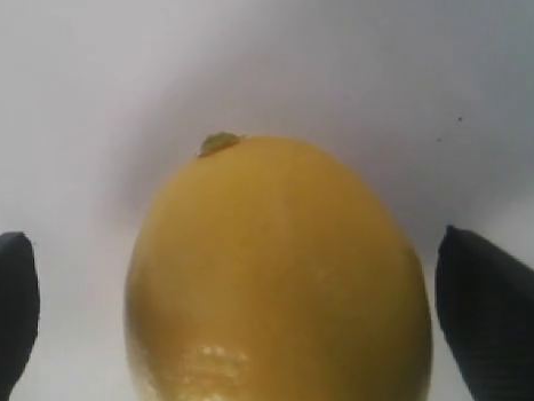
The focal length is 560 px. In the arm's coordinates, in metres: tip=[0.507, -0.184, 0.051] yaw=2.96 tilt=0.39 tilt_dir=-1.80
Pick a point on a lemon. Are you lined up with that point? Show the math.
Lemon: at (279, 272)
Spot straight below the gripper: (239, 270)
Error right in the picture ≈ 0.005 m
Error up in the picture ≈ 0.008 m
Picture right, in the arm's axes = (cos(yaw), sin(yaw)) = (cos(2.96), sin(2.96)) = (-0.984, 0.181)
Picture up, in the arm's axes = (-sin(yaw), cos(yaw)) = (-0.181, -0.984)
Move = error right · picture right + error up · picture up = 0.005 · (-0.984, 0.181) + 0.008 · (-0.181, -0.984) = (-0.006, -0.007) m
Goal = tip + move = (0.507, -0.184) + (-0.006, -0.007) = (0.501, -0.191) m
Length of the move = √((-0.006)² + (-0.007)²) = 0.009 m
Lined up (within 0.02 m)? 0.009 < 0.02, so yes
